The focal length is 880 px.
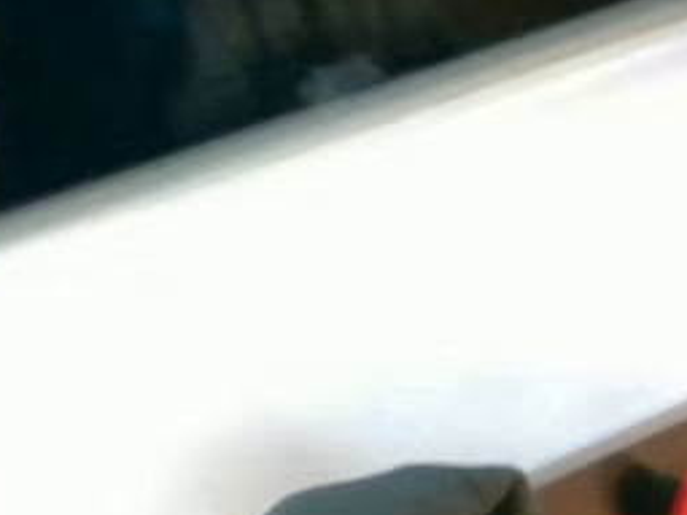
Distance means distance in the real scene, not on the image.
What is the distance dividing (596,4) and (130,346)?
0.398 meters

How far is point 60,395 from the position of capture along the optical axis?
1.799 ft

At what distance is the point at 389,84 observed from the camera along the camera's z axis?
58.3cm

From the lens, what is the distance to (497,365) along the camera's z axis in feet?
2.238

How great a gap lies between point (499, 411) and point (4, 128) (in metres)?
0.433

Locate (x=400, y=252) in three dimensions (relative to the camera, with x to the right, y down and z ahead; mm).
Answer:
(38, -4, 591)

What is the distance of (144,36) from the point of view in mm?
513

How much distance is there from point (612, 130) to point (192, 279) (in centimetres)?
30.5

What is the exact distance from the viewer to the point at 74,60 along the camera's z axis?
0.504 m

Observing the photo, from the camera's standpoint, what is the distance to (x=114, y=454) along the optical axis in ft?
1.930

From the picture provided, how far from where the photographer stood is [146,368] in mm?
562

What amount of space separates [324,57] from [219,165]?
0.099 m

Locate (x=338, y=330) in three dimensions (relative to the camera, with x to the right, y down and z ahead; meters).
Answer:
(-0.004, 0.050, 0.605)

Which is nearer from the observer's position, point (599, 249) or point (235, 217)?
point (235, 217)

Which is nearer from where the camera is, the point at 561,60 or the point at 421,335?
the point at 561,60

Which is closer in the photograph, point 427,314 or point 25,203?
point 25,203

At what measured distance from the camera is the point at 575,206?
2.061ft

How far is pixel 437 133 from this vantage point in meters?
0.557

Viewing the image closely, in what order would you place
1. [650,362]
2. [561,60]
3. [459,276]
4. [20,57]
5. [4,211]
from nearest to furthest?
[20,57]
[4,211]
[561,60]
[459,276]
[650,362]

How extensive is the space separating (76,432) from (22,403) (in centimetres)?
4.4

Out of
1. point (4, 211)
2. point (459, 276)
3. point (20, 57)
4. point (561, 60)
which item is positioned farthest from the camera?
point (459, 276)

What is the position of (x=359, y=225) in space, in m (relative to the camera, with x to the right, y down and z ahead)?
(0.010, -0.021, 0.568)

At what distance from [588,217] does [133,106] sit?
331mm
